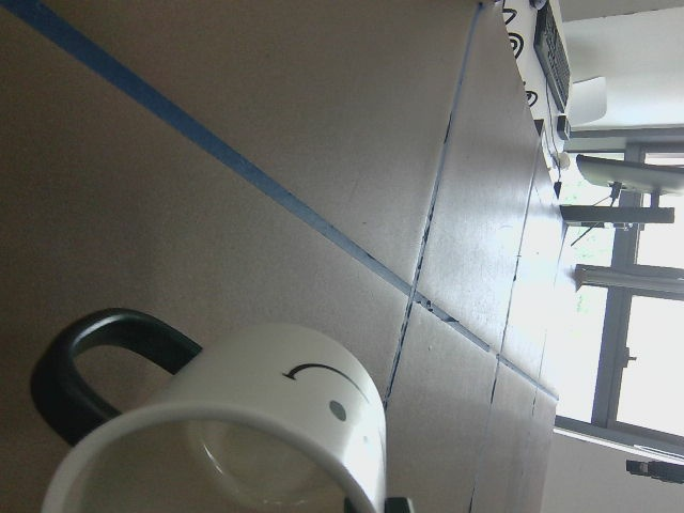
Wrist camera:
Is the distance from the camera to point (266, 182) smaller than the distance from the camera to point (153, 263)? no
Is the camera closer to point (320, 231) than to point (514, 155)? yes
How far does the camera sit from point (312, 60)? No need to be exact. about 31 cm
Where along the depth axis is point (464, 332), counting from the camera? No need to be exact. about 63 cm
